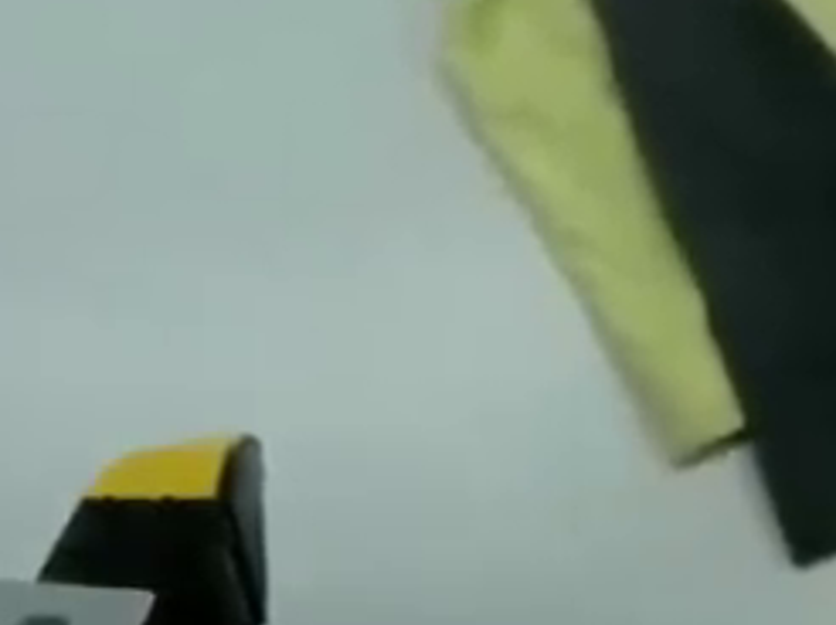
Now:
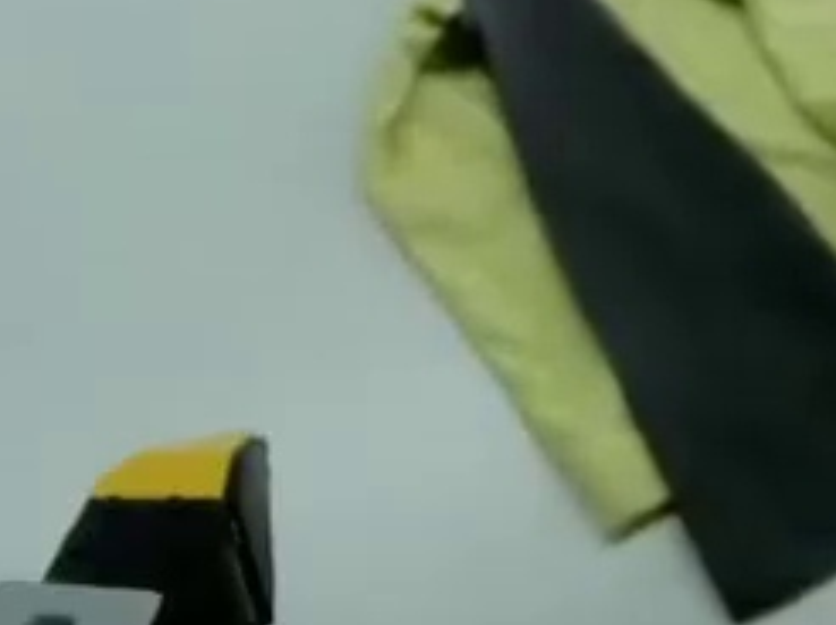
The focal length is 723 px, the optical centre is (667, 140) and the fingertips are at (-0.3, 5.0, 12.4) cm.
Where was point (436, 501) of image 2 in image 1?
[496, 410]
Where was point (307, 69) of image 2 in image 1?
out of view
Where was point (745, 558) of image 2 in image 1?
[814, 496]
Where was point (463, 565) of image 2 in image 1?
[519, 482]
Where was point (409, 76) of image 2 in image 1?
out of view
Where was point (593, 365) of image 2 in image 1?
[674, 275]
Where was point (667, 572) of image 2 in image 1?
[733, 504]
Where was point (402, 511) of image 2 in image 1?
[458, 419]
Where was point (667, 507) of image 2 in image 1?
[740, 435]
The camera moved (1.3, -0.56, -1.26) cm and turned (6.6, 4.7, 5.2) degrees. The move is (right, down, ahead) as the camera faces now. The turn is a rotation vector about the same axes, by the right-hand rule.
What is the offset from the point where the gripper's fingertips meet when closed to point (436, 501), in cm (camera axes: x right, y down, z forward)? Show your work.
Match in image 1: (496, 410)
Lens distortion: too large to triangulate
Depth by eye ≈ 17.3 cm
Right of the camera ≈ -6.3 cm
Down from the camera ≈ 9.9 cm
Offset = (right, down, depth) - fingertips = (-6.3, 9.9, 17.3) - (-0.3, 5.0, 12.4) = (-6.0, 4.9, 4.9) cm
Is that point where the fingertips would close? no
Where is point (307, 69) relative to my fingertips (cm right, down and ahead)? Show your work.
Match in image 1: out of view, so can't triangulate
Depth by eye ≈ 29.7 cm
Right of the camera ≈ -16.3 cm
Down from the camera ≈ -3.2 cm
Offset = (right, down, depth) - fingertips = (-16.3, -3.2, 29.7) - (-0.3, 5.0, 12.4) = (-16.0, -8.2, 17.3) cm
Is that point where the fingertips would close? no
